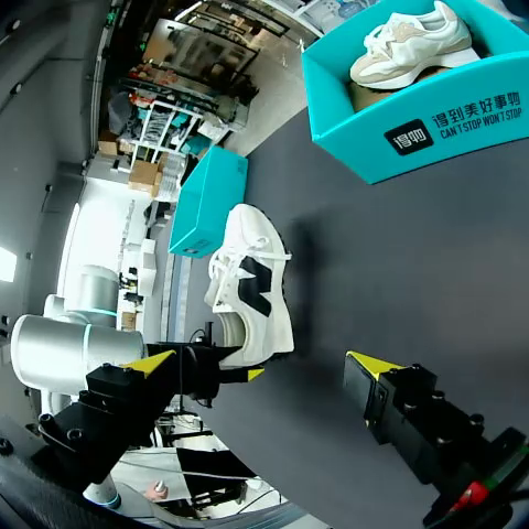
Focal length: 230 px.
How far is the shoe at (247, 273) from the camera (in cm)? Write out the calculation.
True span ~ 27.2 cm
Edges: (245, 205), (250, 365)
Span in the image = sqrt((250 - 245)**2 + (365 - 205)**2) = 160 px
Depth = focal length * true span / span in the image = 230 * 27.2 / 160 = 39.1 cm
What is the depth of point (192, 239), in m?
0.708
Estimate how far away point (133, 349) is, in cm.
23.5
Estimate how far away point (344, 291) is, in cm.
35.7
